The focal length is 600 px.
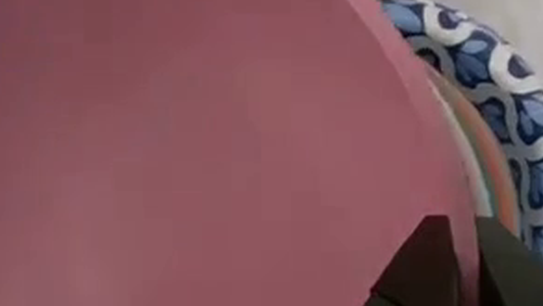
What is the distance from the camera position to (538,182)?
0.222 metres

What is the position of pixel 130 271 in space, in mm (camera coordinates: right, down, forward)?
(-33, 28, 153)

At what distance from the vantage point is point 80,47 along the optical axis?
0.143 metres

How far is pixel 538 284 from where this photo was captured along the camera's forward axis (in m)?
0.070

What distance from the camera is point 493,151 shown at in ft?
0.604

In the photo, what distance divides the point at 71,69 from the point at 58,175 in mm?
26

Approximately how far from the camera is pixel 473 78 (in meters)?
0.244

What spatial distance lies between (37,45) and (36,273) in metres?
0.054

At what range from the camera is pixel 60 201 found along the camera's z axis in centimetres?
15.5

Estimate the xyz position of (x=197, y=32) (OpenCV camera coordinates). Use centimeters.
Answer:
(-1.5, -2.6, 13.3)

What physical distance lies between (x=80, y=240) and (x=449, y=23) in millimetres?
172

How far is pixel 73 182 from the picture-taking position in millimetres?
154

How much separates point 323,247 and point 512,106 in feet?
0.452

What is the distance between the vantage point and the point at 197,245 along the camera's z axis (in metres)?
0.148

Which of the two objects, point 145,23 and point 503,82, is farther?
point 503,82

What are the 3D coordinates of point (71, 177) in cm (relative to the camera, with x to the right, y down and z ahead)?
(-4.6, 0.6, 15.4)

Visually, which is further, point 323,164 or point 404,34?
point 404,34

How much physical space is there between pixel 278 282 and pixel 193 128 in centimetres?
4.1

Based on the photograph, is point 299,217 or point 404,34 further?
point 404,34

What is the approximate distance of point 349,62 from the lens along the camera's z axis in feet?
0.376

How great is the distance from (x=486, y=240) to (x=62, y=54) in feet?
0.341
